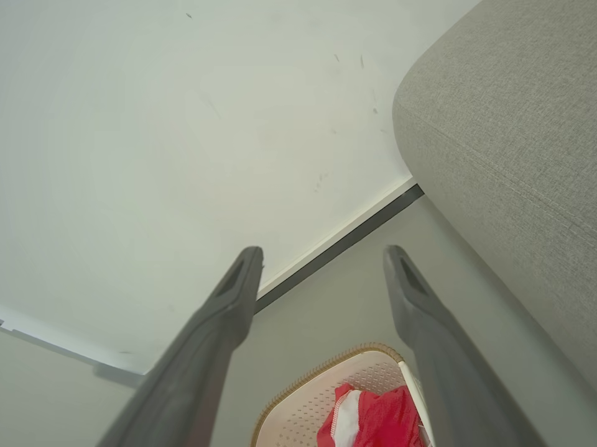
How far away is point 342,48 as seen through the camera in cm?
55.6

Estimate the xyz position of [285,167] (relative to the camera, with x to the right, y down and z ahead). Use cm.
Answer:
(-2.7, -12.1, 67.3)

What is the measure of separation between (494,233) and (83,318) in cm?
104.1

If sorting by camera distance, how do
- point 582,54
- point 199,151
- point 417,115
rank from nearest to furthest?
1. point 582,54
2. point 417,115
3. point 199,151

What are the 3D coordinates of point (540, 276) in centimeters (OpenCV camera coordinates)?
(19.0, 4.1, 21.1)

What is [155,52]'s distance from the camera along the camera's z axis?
552 mm

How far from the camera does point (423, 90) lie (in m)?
0.377

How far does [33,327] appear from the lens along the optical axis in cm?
86.4

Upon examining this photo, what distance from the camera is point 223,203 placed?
713mm

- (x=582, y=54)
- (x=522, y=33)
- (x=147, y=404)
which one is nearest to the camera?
(x=147, y=404)

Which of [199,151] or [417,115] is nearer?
[417,115]

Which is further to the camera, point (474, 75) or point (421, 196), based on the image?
point (421, 196)

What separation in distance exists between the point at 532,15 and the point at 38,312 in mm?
1202

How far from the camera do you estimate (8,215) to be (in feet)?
2.306

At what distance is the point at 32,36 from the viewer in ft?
1.733

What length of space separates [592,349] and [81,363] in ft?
3.745

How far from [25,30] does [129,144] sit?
0.221 metres

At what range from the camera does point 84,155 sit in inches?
25.29

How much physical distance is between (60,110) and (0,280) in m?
0.515

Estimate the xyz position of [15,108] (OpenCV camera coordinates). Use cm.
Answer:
(-50.7, -20.7, 58.7)

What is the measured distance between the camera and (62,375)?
83.7 cm

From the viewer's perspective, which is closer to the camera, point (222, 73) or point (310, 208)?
point (222, 73)

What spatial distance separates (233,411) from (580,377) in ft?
2.387
